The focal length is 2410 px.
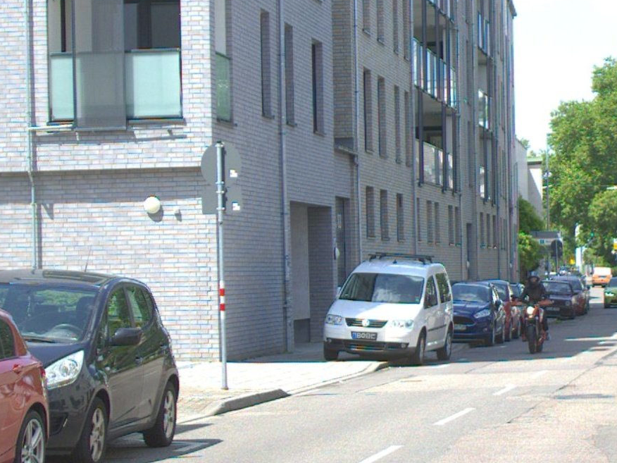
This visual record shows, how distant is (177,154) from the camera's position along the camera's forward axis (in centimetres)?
4075

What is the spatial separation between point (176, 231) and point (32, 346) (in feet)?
76.1

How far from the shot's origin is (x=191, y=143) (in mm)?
40694

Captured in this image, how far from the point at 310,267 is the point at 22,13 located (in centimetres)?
1389

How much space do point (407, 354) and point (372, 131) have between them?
15331 millimetres

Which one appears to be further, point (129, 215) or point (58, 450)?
point (129, 215)

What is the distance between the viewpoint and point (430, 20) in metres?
68.0

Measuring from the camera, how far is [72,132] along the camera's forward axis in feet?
135

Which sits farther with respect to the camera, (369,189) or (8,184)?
(369,189)

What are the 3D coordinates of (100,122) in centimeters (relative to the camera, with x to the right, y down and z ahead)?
(-352, -182, 4093)

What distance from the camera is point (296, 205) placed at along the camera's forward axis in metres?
46.5

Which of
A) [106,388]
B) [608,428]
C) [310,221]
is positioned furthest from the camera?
[310,221]

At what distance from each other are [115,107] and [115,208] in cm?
170

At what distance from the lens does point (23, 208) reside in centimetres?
4138

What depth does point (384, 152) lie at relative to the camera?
5875 centimetres

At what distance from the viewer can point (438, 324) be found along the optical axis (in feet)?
139

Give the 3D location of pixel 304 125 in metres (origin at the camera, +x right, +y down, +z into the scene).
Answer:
(-0.07, -2.07, 47.18)

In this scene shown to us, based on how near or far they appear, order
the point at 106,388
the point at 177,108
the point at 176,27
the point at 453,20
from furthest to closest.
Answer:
the point at 453,20, the point at 176,27, the point at 177,108, the point at 106,388

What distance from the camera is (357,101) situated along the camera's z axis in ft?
187

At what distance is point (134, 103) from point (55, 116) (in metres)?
1.39

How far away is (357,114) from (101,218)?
16653 mm

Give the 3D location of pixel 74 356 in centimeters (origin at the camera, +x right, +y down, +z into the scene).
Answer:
(-192, 102, 1982)

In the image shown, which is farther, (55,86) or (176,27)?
(176,27)
